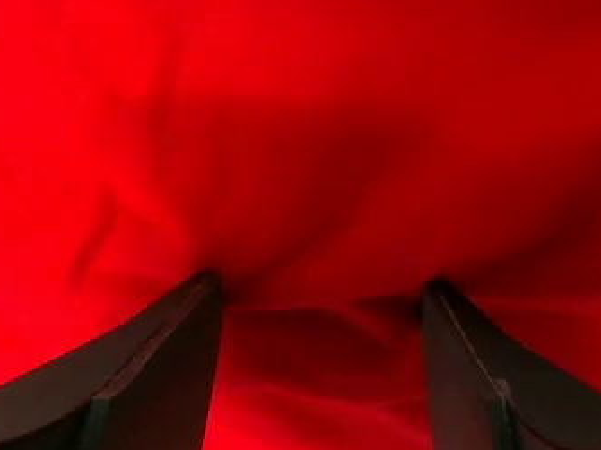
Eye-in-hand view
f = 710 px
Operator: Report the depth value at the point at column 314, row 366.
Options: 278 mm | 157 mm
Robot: 157 mm
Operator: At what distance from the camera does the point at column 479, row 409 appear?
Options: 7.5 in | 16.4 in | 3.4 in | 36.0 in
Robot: 3.4 in
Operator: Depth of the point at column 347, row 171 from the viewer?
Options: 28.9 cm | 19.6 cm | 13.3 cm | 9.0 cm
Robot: 13.3 cm
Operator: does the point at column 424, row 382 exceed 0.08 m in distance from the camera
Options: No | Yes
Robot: Yes
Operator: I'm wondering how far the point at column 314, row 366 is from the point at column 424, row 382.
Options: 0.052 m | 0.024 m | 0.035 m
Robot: 0.024 m
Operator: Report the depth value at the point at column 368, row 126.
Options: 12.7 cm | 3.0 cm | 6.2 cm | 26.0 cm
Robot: 12.7 cm
